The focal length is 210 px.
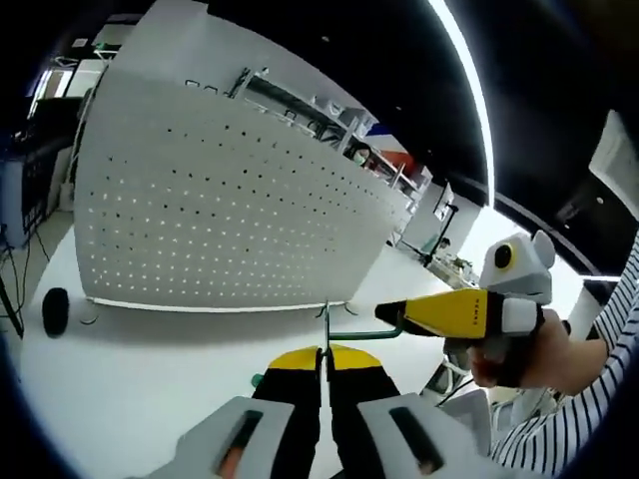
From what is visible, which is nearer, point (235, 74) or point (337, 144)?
point (235, 74)

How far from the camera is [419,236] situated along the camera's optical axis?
4.800 meters

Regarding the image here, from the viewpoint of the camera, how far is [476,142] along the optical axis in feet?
8.137

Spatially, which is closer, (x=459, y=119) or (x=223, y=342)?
(x=223, y=342)

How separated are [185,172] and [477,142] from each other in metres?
3.911

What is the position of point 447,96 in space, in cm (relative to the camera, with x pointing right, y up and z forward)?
(167.8, 200.2, 189.1)

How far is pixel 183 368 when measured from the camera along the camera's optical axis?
23.6cm

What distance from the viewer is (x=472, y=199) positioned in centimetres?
452.8

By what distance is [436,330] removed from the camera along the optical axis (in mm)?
89

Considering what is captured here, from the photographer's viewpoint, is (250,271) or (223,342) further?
(250,271)

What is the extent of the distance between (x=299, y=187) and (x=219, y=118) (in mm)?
178

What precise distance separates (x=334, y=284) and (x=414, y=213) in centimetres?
504.4

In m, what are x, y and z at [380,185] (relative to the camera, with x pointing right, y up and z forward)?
(0.137, 0.143, 0.462)

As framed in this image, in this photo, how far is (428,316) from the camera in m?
0.091

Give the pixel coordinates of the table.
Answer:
(141, 379)

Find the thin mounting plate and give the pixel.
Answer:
(325,323)

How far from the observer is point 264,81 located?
1.671 m

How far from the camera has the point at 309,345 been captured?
426 millimetres

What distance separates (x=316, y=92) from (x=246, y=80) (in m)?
1.366
